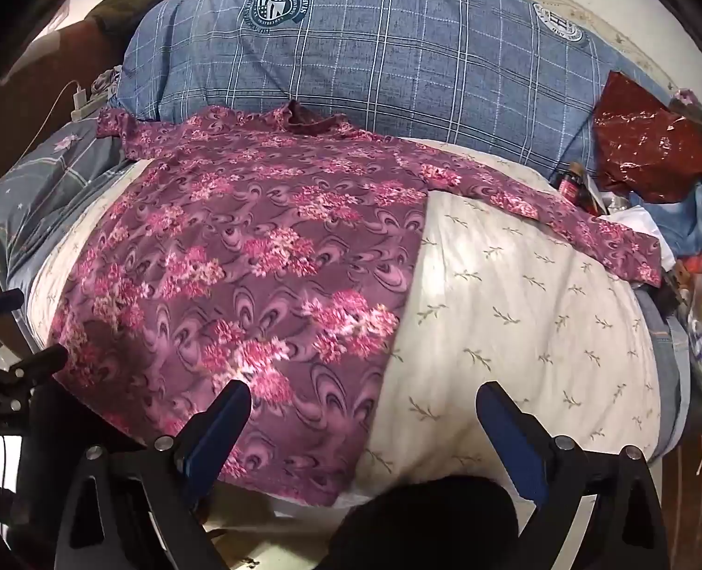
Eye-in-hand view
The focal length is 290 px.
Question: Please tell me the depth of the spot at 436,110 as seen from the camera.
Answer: roughly 42.9 cm

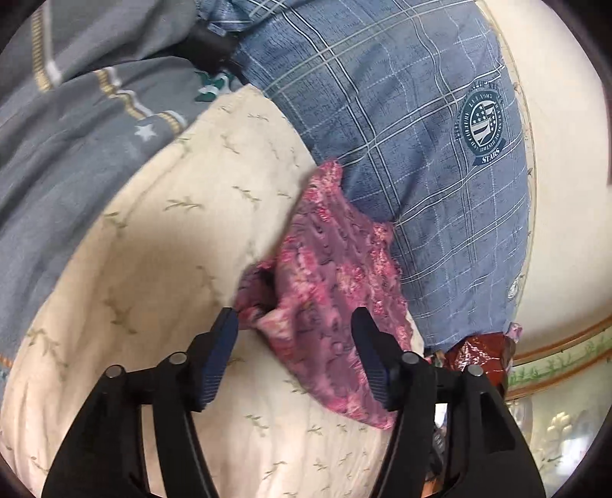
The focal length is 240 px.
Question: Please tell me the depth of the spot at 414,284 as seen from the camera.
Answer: roughly 47.6 cm

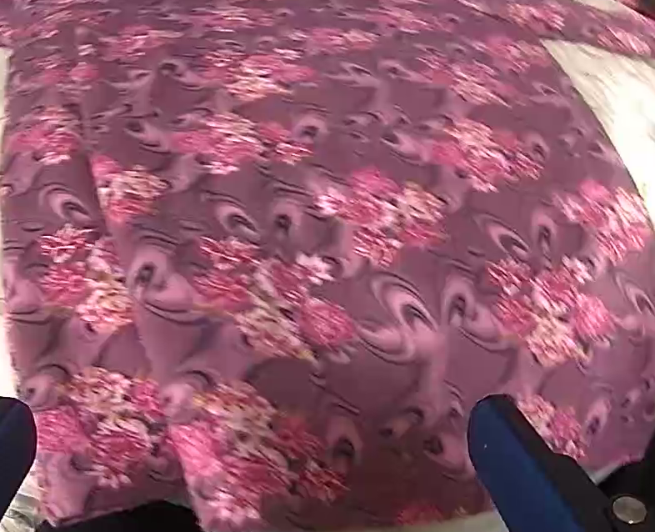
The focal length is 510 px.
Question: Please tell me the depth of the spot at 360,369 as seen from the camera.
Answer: roughly 21.4 cm

